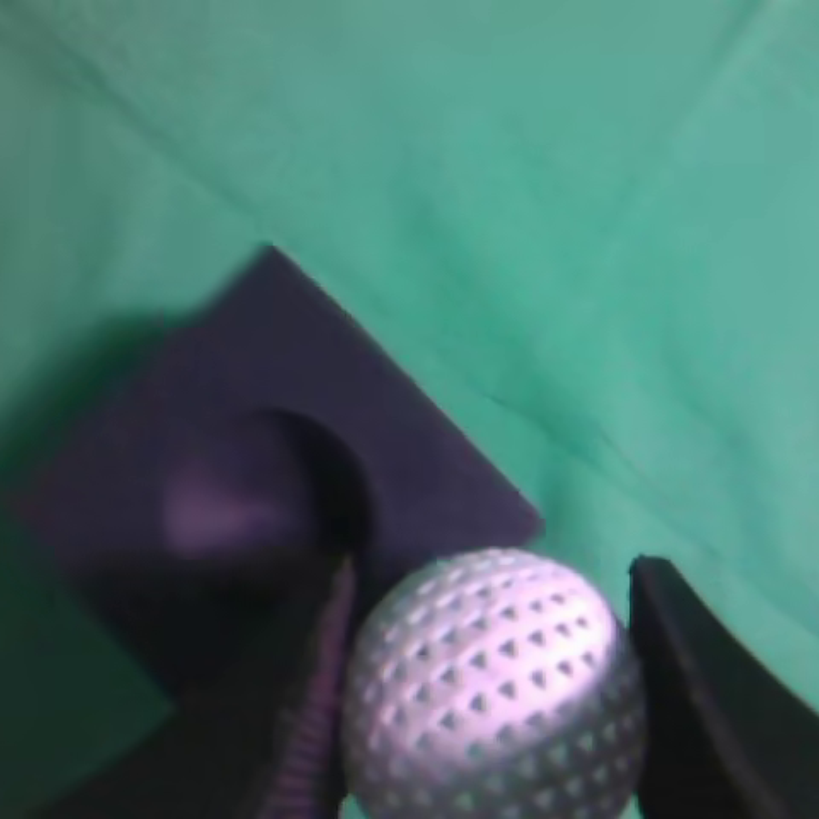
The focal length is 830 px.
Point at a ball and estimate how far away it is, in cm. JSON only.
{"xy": [495, 685], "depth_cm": 9.3}
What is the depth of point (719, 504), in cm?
25.5
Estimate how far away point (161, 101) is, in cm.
27.7
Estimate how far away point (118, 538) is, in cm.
17.8
